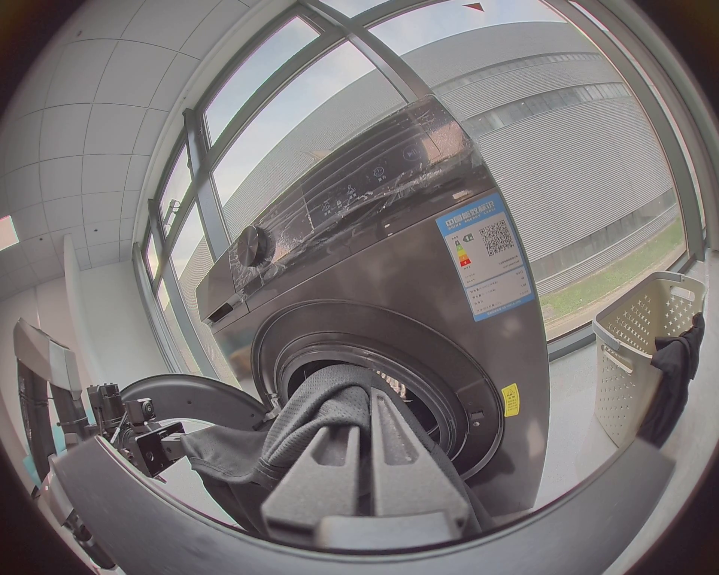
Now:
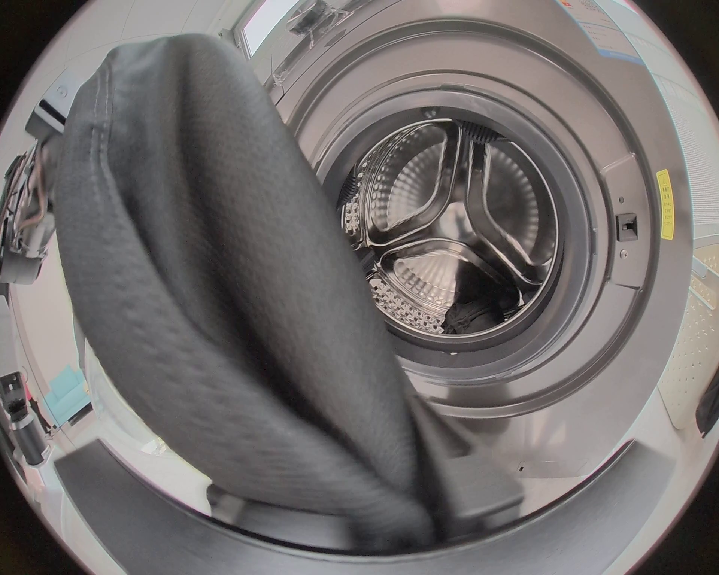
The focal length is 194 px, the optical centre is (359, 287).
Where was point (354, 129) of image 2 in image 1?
[305, 358]
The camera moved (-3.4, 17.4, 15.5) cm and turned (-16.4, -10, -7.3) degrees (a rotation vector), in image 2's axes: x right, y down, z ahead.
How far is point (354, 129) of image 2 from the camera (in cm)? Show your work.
Same point in image 1: (305, 358)
Lens distortion: too large to triangulate
Depth by eye ≈ 16.1 cm
